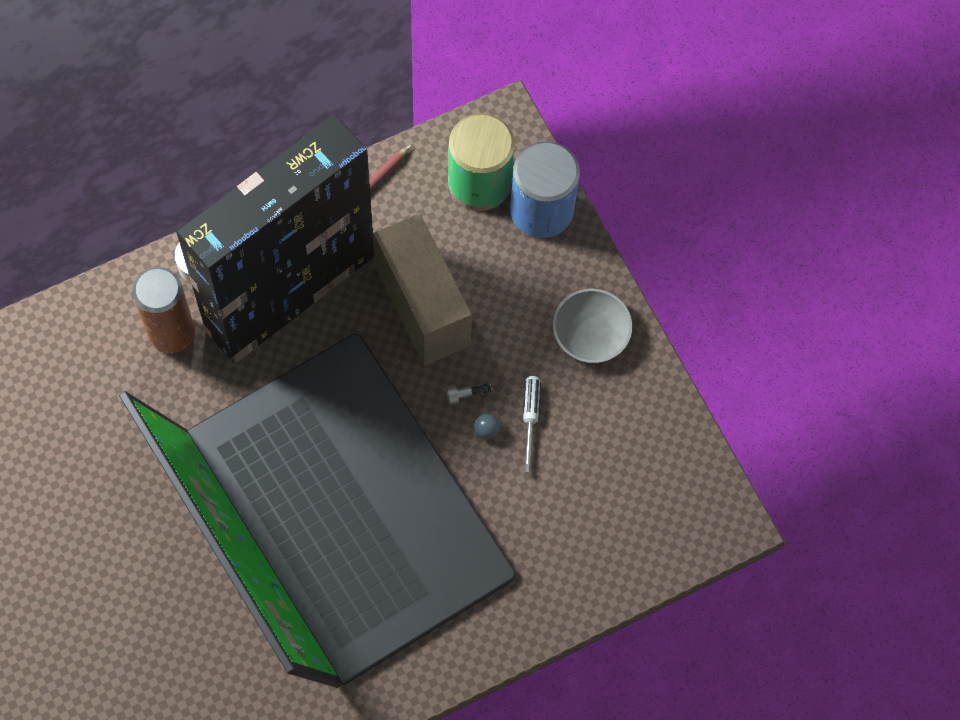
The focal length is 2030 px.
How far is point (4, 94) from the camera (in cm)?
254.8
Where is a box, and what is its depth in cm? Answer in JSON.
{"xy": [281, 238], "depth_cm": 209.8}
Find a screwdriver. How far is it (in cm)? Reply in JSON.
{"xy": [531, 412], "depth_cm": 225.9}
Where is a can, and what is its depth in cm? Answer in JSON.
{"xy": [544, 189], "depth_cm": 225.1}
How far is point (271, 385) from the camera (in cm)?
226.9
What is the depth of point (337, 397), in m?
2.27
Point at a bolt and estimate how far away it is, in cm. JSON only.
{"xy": [465, 392], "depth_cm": 226.6}
